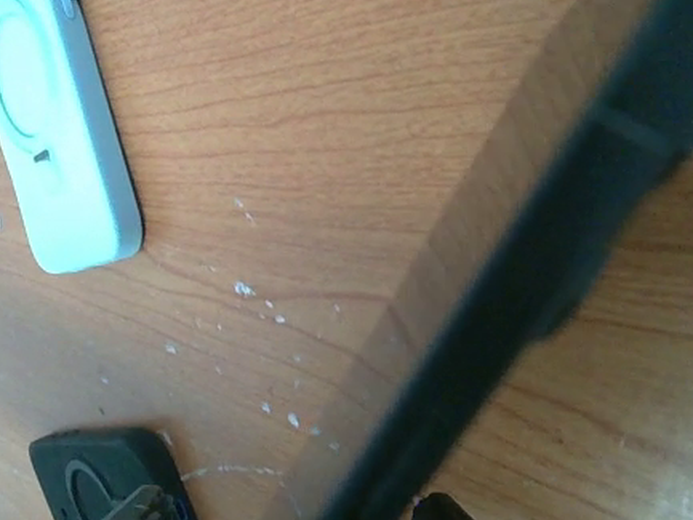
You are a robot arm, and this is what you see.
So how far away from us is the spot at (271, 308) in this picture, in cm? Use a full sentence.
The z-distance from the camera to the spot at (271, 308) is 18.7 centimetres.
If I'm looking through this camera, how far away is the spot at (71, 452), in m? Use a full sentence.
The spot at (71, 452) sits 0.296 metres from the camera.
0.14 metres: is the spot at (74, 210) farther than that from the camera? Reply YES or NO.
YES
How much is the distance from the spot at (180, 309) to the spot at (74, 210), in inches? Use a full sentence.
A straight line from the spot at (180, 309) to the spot at (74, 210) would be 2.2 inches long.
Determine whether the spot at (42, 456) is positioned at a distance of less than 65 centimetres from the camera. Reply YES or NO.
YES
